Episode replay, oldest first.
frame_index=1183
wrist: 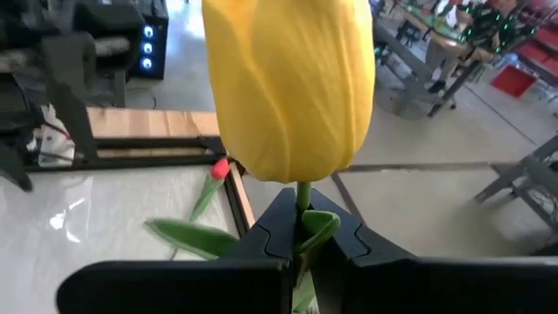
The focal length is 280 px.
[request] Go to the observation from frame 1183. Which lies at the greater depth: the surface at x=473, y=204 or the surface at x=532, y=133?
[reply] the surface at x=532, y=133
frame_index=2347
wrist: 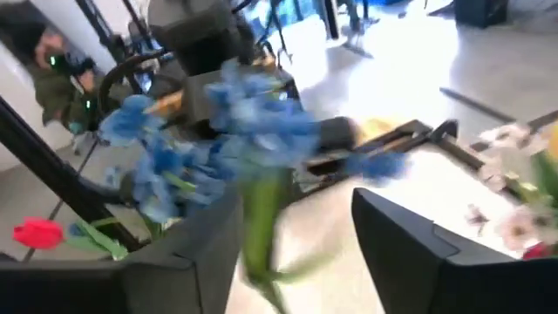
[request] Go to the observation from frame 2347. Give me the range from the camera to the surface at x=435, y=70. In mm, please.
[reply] 2666 millimeters
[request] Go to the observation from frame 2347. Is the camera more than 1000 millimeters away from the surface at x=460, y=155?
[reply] no
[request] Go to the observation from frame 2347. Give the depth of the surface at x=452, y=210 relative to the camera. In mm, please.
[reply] 523 millimeters
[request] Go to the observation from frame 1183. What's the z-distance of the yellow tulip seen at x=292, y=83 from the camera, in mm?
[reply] 71 millimeters
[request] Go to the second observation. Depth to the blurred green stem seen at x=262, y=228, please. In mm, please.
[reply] 190 millimeters
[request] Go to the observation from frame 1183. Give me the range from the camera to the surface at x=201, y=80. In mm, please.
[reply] 2366 millimeters
